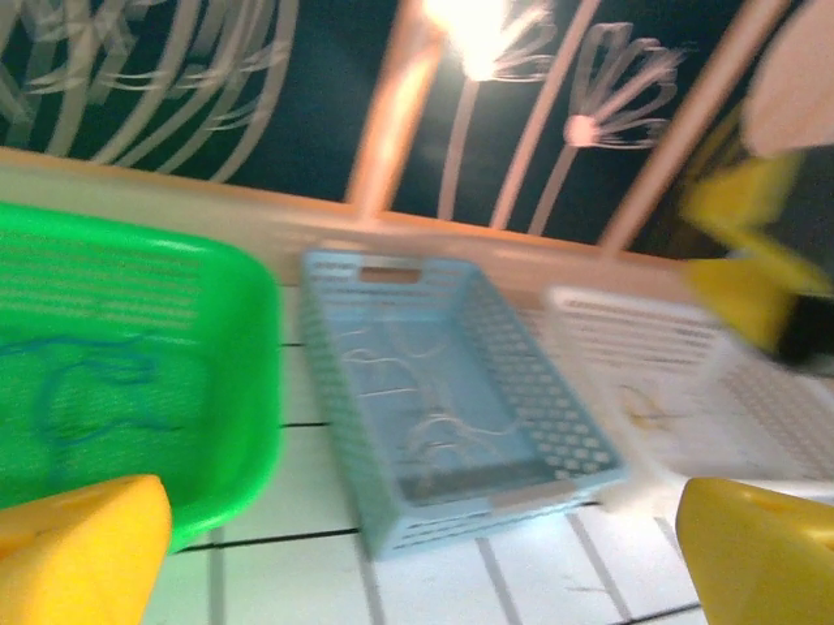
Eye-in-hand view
Before grasping the green basket near (x=140, y=331), does the gripper need to go left? (yes/no)

Yes

Estimate the distance from the camera to the blue basket near (x=467, y=439).

Approximately 484 mm

Would you need to slide right to line up with the blue basket near (x=467, y=439)? (yes/no)

Yes

